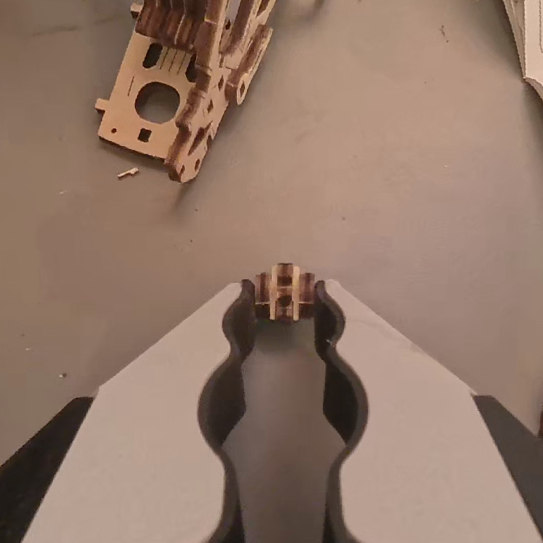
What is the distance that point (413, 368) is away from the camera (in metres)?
0.099

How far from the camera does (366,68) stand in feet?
0.625

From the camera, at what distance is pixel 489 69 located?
0.192 meters

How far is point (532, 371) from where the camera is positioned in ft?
0.502

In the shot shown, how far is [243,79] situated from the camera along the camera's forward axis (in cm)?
17.4

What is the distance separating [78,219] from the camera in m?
0.167

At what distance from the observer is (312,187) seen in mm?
173

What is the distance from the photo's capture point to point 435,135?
0.597 feet
